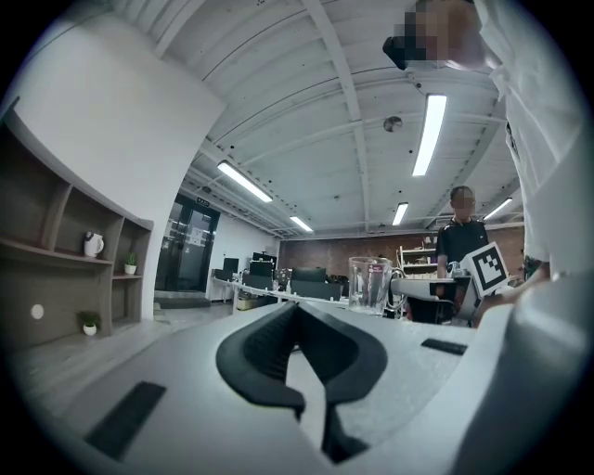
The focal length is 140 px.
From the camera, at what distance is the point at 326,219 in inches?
176.24

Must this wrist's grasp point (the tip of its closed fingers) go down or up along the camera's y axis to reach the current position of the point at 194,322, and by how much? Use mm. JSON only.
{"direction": "down", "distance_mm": 1604}

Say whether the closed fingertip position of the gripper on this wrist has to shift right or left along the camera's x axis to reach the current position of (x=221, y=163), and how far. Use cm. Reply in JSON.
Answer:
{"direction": "left", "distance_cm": 101.9}

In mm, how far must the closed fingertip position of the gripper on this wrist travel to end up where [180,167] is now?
1325

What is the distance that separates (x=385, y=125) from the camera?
103.0cm

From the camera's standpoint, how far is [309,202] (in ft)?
11.498

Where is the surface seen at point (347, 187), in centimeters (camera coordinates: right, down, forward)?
(108.7, -94.9, 274.9)

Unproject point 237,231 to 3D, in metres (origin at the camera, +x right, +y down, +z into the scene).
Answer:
(-1.918, -0.059, 4.424)

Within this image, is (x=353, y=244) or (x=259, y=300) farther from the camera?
(x=353, y=244)

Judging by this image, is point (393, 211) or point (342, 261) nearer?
point (393, 211)

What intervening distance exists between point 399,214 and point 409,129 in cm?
201.4

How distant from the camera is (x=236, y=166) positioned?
88.27 inches

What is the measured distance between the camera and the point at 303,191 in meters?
3.055

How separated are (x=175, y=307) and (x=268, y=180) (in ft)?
11.362

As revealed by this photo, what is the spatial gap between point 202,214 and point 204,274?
5.448ft

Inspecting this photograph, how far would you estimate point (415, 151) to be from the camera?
156.7 cm

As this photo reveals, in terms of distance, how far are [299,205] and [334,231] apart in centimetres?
206.2

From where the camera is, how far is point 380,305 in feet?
0.640

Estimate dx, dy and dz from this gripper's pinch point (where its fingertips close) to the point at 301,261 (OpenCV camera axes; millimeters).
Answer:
(213, 1015, 5176)

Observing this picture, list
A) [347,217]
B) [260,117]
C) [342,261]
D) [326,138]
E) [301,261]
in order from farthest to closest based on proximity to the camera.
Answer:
[301,261], [342,261], [347,217], [326,138], [260,117]

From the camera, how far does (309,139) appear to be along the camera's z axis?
1.747 metres

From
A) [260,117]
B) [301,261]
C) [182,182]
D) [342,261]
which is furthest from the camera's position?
[301,261]

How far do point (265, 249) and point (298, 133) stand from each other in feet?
14.809

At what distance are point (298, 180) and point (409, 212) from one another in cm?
338.7

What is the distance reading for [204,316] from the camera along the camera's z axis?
2.372 metres

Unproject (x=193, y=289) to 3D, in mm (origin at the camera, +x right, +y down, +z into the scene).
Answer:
(-2701, 1509, 3100)
